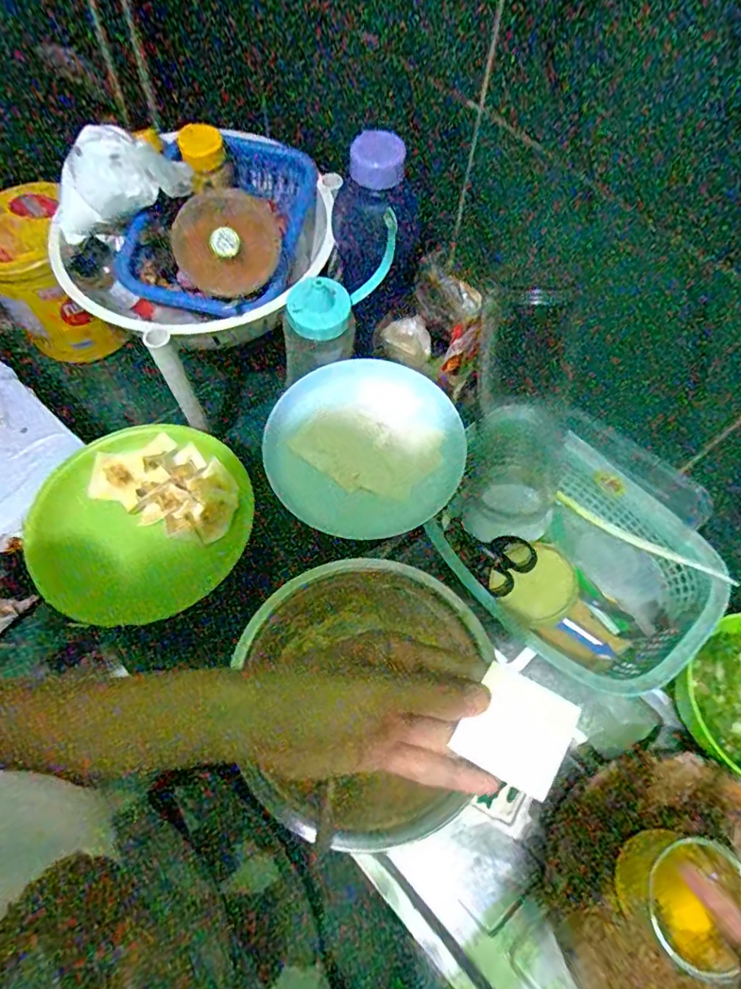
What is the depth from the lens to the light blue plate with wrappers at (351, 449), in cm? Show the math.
Edge pixels: (261, 449), (466, 449)
Real span across the view ~ 19.1 cm
Span in the image = 466 - 261 = 205 px
Focal length ~ 560 px
Distance from the camera = focal length * real span / span in the image = 560 * 19.1 / 205 = 52.2 cm
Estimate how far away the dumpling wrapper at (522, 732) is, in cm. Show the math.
Edge pixels: (459, 722), (557, 775)
Real span across the view ~ 5.6 cm
Span in the image = sqrt((557 - 459)**2 + (775 - 722)**2) = 111 px
Distance from the camera = focal length * real span / span in the image = 560 * 5.6 / 111 = 28.3 cm
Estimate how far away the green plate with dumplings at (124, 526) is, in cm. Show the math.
Edge pixels: (23, 523), (253, 522)
Real span across the view ~ 22.1 cm
Span in the image = sqrt((253 - 23)**2 + (523 - 522)**2) = 230 px
Distance from the camera = focal length * real span / span in the image = 560 * 22.1 / 230 = 53.8 cm
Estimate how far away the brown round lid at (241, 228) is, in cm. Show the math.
Edge pixels: (170, 242), (282, 242)
Real span across the view ~ 10.7 cm
Span in the image = 282 - 170 = 112 px
Distance from the camera = focal length * real span / span in the image = 560 * 10.7 / 112 = 53.5 cm
